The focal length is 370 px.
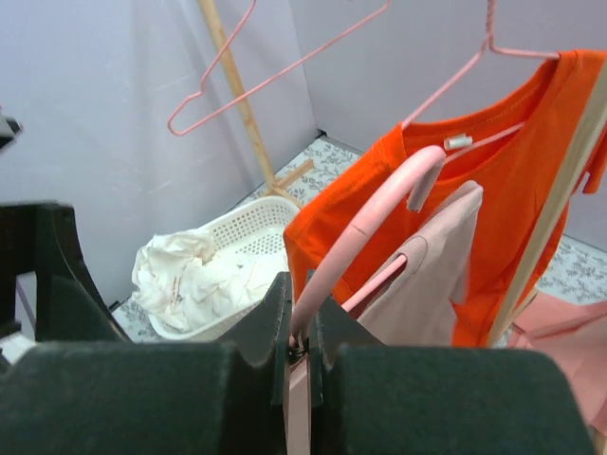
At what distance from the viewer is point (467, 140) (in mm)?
366

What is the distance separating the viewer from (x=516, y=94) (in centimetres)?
34.9

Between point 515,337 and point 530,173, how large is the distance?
31.7cm

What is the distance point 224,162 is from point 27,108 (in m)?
0.422

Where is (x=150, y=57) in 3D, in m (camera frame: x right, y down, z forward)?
(-0.289, -0.328, 0.694)

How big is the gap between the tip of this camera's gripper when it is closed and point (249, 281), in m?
0.617

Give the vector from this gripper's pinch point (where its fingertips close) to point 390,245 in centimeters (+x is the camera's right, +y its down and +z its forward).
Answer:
(9.5, -0.4, 25.6)

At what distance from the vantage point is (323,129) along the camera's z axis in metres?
1.084

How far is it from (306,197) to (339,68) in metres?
0.320

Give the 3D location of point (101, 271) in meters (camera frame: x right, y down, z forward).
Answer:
(-0.459, 0.090, 0.837)

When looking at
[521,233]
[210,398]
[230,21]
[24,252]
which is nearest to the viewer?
[210,398]

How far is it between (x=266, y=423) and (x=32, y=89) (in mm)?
728

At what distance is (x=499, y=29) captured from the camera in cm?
60.4

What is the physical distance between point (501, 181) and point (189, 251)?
1.958 feet

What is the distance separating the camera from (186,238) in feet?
2.528

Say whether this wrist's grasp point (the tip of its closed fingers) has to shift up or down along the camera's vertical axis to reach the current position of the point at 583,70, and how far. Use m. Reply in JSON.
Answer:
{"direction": "up", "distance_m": 0.170}

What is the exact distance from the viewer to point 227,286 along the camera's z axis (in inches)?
28.94

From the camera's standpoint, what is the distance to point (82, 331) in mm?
254

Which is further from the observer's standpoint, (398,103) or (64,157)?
(398,103)

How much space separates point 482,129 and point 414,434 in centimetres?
39.4

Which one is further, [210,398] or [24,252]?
[24,252]

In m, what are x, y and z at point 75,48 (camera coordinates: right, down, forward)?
(-0.376, -0.301, 0.606)

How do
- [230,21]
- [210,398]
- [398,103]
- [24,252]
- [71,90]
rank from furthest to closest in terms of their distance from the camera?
[398,103] > [230,21] > [71,90] > [24,252] > [210,398]

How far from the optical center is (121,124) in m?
0.716

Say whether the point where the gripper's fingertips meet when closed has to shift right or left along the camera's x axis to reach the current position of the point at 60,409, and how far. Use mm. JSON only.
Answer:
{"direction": "left", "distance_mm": 19}

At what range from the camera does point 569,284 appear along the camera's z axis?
0.668 m

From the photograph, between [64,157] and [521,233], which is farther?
[64,157]
